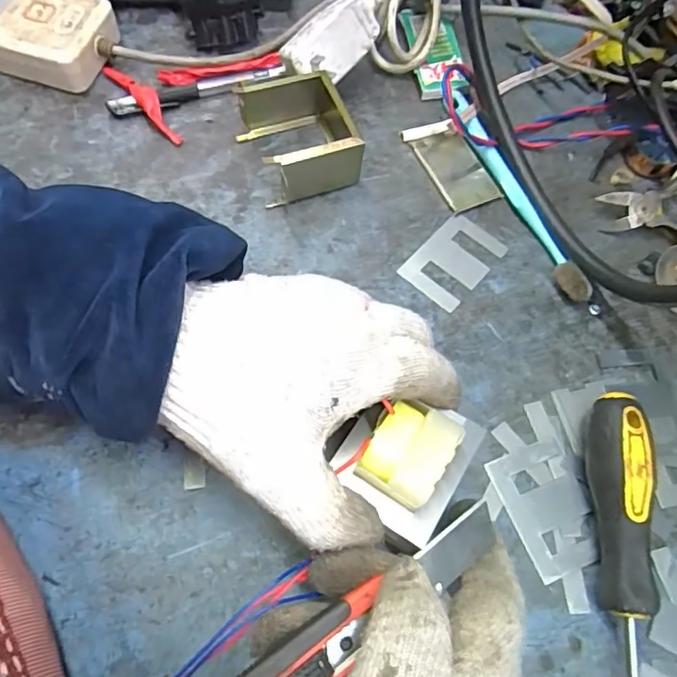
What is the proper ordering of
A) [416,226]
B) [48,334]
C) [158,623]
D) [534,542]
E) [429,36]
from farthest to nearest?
1. [429,36]
2. [416,226]
3. [534,542]
4. [158,623]
5. [48,334]

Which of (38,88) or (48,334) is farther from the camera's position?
(38,88)

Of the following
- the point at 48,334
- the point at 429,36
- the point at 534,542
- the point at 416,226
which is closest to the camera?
the point at 48,334

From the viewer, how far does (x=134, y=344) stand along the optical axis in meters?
0.22

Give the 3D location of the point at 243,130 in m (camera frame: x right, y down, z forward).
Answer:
(-0.067, -0.147, 0.388)

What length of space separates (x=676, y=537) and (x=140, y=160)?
1.311ft

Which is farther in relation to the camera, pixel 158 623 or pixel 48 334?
pixel 158 623

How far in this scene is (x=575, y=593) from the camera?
27.9 cm

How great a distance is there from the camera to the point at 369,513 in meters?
0.24

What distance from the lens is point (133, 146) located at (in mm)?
380

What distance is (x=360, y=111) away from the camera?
1.339 feet

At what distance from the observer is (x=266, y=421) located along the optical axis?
22.1cm

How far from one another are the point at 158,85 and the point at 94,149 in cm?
6.9

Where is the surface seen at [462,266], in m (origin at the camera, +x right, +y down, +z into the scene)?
(0.081, -0.047, 0.357)

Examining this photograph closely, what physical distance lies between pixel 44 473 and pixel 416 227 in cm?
26.5

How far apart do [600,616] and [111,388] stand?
0.26 metres

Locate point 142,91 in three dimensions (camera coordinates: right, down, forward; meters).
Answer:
(-0.137, -0.172, 0.383)

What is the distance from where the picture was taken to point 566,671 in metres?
0.27

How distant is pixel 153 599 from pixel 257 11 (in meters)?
0.41

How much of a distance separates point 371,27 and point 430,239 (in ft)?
0.52

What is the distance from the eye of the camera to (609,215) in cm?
37.8

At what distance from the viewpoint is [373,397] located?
9.09 inches
